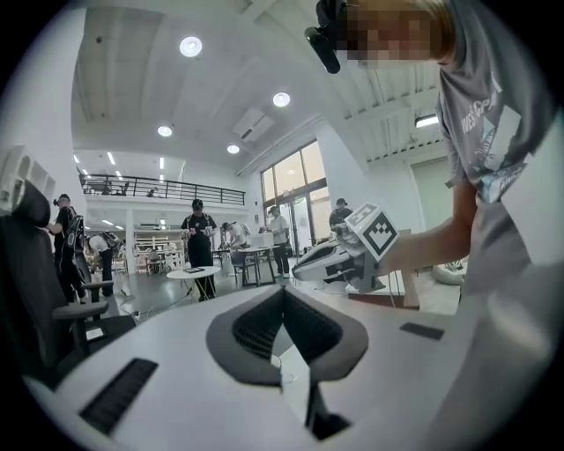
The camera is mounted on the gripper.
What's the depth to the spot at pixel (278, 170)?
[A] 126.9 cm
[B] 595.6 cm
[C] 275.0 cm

[B]

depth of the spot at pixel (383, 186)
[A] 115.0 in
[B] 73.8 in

[A]

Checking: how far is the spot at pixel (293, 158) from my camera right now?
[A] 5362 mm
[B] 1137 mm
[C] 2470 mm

[A]

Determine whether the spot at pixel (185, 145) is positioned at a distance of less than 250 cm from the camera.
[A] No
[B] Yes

[A]

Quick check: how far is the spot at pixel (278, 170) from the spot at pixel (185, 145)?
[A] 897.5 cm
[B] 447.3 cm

[B]

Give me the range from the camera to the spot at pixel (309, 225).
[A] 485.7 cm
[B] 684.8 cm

[A]

